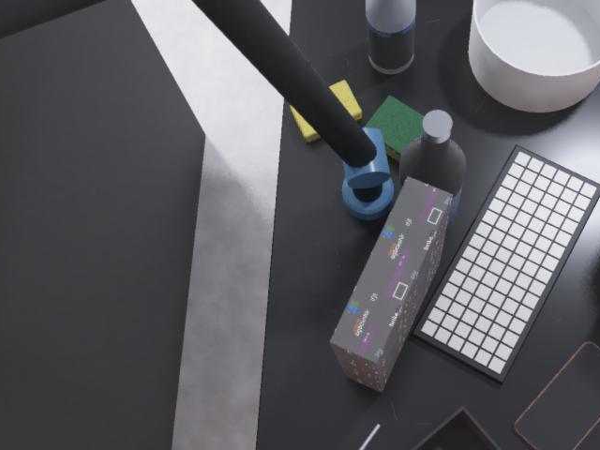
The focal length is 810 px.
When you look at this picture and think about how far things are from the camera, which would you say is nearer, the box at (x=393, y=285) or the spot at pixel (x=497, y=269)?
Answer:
the box at (x=393, y=285)
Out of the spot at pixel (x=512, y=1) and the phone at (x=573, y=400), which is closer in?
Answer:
the phone at (x=573, y=400)
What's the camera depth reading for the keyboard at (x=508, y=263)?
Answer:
106.5 cm
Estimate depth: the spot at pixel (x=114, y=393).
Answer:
134.8 cm
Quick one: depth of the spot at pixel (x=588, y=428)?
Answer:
100.2 cm
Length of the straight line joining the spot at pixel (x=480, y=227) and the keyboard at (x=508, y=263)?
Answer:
6.1 cm
